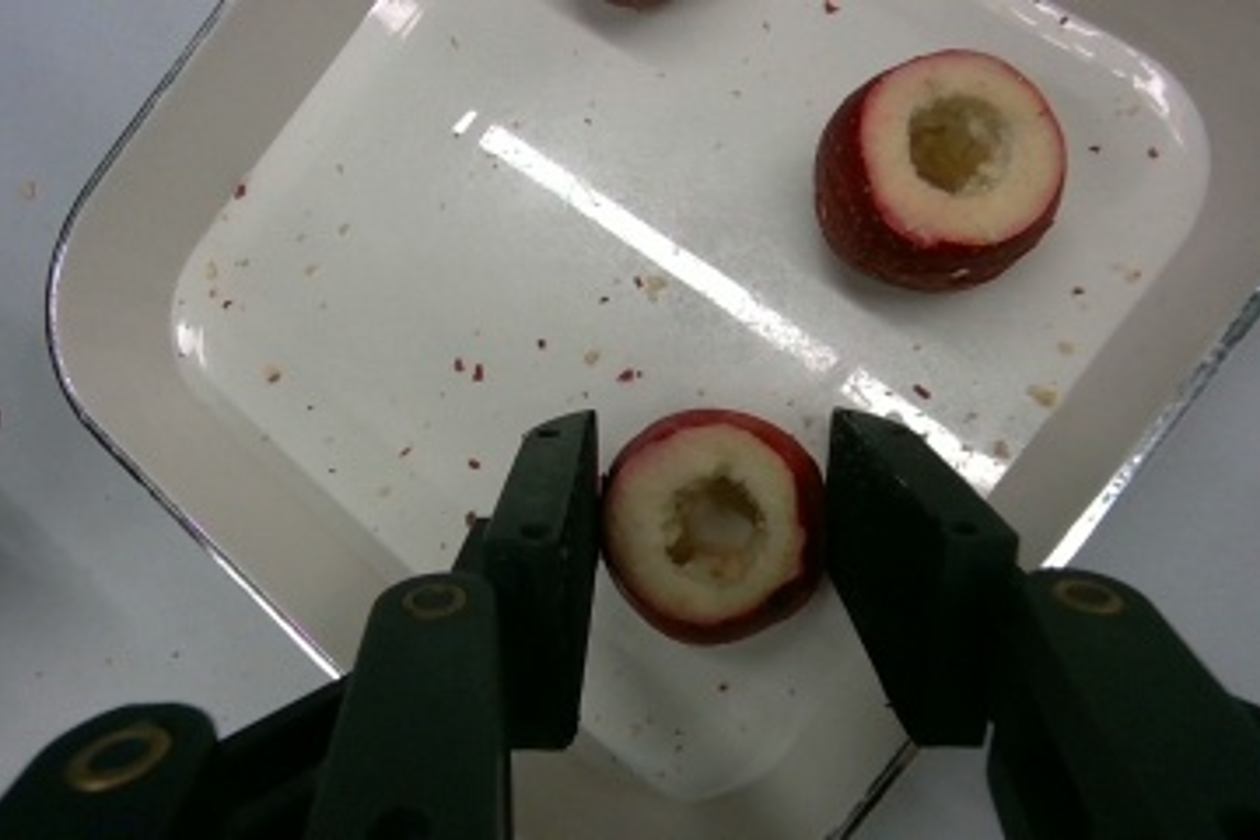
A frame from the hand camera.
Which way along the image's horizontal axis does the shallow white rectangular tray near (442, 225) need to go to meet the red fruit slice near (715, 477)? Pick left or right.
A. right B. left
A.
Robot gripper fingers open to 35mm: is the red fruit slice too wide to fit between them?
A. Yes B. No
B.
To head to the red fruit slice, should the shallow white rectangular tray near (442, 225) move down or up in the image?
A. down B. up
A.
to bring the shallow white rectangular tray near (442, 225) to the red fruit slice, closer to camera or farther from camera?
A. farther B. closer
B.
